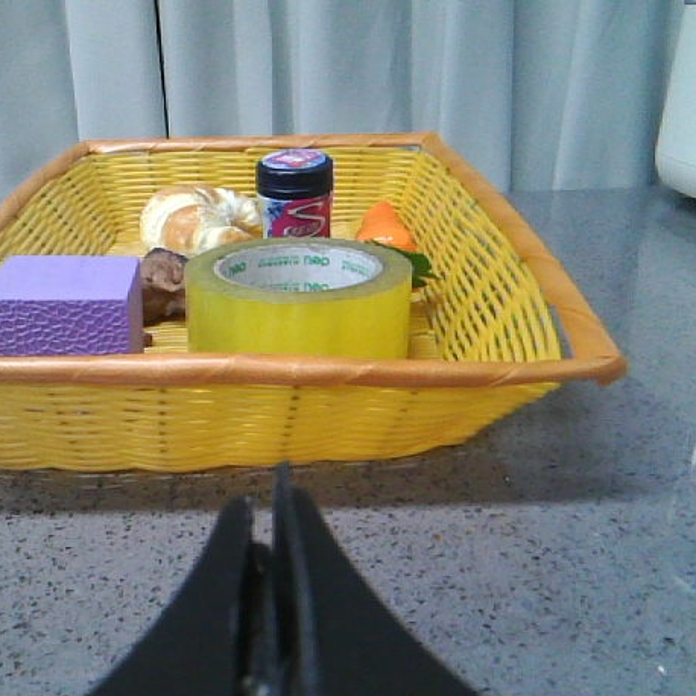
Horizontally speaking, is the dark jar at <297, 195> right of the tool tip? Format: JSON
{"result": true}
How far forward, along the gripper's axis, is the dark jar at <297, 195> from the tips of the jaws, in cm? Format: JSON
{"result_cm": 35.5}
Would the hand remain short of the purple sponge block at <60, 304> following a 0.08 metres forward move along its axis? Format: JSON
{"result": true}
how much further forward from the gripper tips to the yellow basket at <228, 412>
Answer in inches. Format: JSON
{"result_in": 5.6}
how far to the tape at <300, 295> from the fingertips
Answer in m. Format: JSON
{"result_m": 0.212}
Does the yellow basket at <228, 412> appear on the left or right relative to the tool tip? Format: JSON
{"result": "left"}
